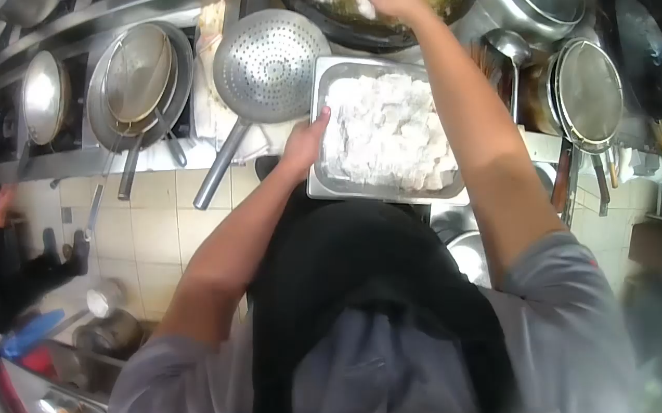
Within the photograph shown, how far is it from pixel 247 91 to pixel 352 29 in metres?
0.272

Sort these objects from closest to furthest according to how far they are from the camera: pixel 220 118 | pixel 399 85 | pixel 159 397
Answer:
pixel 159 397
pixel 399 85
pixel 220 118

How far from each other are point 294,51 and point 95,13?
2.212 ft

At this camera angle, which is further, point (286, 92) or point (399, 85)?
point (286, 92)

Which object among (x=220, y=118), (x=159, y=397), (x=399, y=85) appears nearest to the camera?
(x=159, y=397)

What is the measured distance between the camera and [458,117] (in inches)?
14.99

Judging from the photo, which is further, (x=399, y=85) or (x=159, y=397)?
(x=399, y=85)

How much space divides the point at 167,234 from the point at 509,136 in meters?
1.565

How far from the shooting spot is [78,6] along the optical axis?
55.3 centimetres

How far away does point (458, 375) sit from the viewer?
0.630 feet

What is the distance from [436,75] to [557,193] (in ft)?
1.232

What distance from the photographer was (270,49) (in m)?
0.663

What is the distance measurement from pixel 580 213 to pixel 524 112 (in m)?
1.415

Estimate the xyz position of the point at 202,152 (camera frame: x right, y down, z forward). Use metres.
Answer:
(-0.316, -0.134, 0.735)

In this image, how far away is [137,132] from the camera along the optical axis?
63.7 centimetres

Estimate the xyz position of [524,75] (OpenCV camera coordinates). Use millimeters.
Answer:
(502, -340, 667)

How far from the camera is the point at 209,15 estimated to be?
0.668 m

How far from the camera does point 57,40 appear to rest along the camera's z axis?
0.730 meters

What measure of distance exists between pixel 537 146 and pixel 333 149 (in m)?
0.561

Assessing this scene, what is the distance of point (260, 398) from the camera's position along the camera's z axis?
194 millimetres

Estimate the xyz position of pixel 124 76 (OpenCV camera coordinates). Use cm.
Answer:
(-53.5, -33.7, 65.1)

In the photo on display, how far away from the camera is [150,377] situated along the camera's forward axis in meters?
0.214

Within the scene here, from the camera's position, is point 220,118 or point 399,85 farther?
point 220,118
